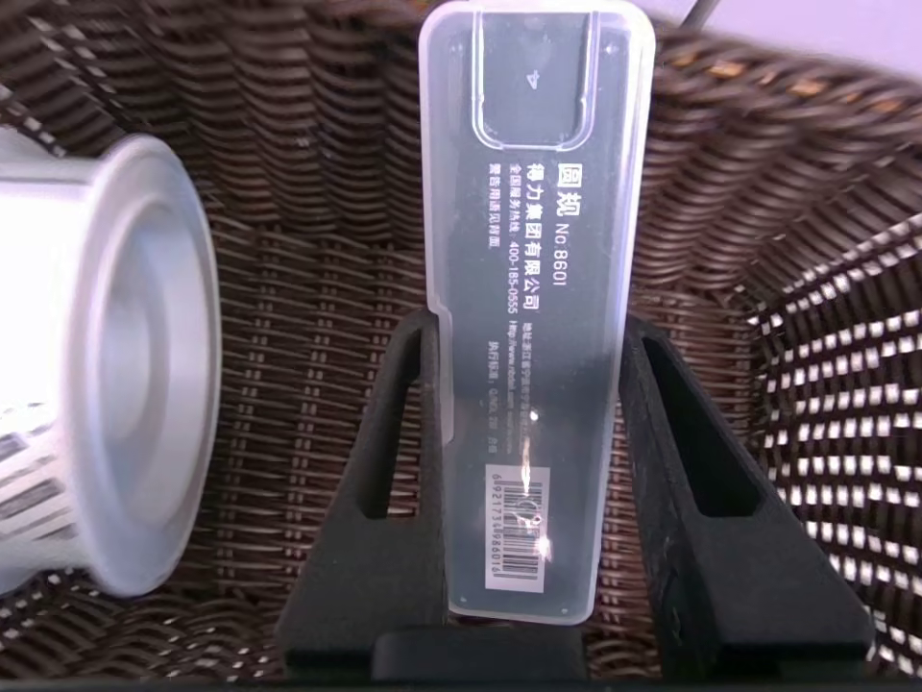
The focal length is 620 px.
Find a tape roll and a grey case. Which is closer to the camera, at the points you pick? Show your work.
Tape roll: at (26, 384), depth ≈ 10.5 cm
Grey case: at (535, 288), depth ≈ 13.2 cm
Comparison: 10.5 < 13.2
Answer: tape roll
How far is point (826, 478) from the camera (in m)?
0.203
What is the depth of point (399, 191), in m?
0.192
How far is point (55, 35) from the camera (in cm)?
14.7
